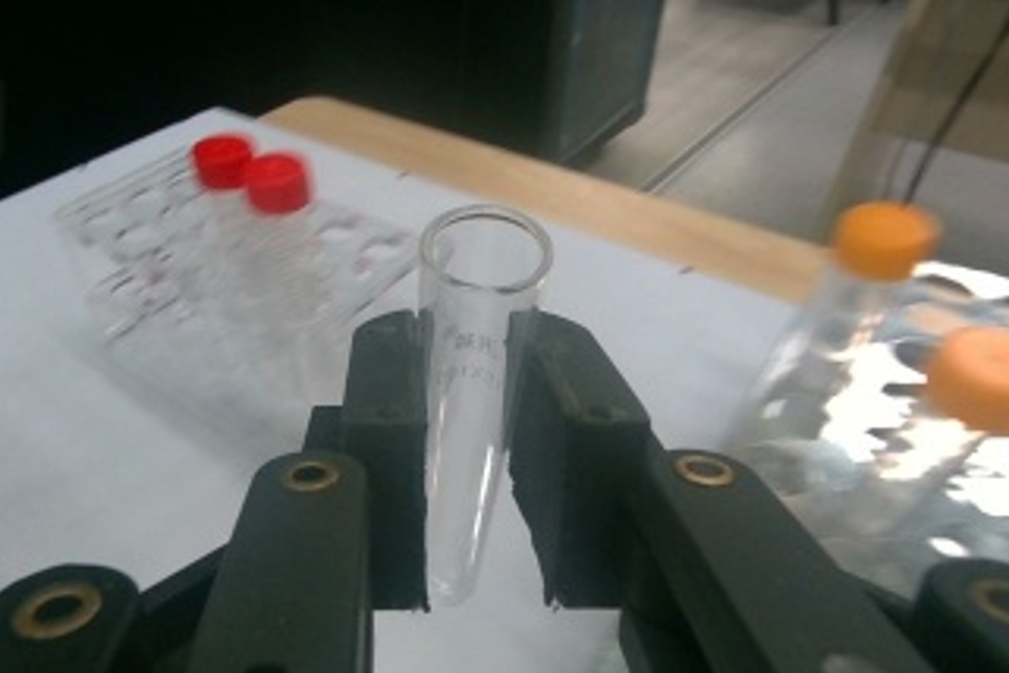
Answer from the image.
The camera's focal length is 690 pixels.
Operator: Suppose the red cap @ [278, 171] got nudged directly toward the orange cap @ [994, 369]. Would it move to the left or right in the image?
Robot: Right
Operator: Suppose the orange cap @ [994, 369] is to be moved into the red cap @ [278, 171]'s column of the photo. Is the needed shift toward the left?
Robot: Yes
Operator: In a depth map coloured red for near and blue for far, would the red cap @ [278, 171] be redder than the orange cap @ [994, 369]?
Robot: No
